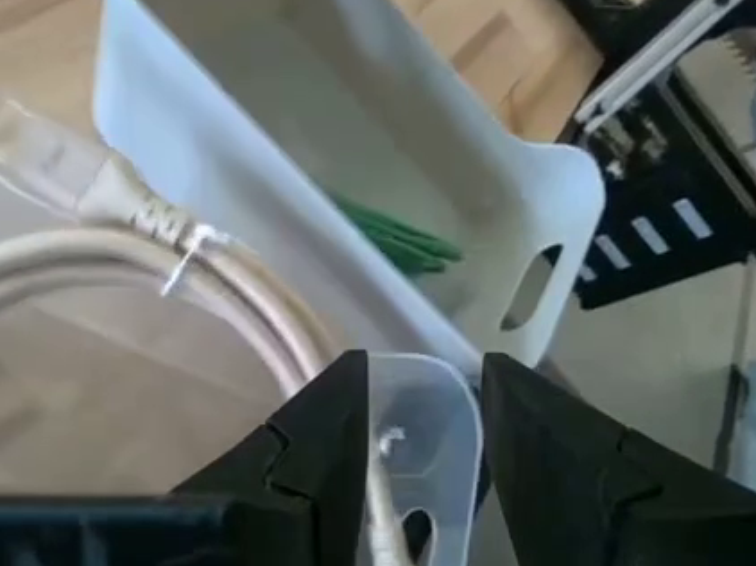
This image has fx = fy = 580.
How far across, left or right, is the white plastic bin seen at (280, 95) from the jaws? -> left 5.5 cm
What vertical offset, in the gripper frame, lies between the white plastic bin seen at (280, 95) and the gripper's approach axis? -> up 4.3 cm
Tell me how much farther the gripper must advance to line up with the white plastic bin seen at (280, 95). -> roughly 20.3 cm
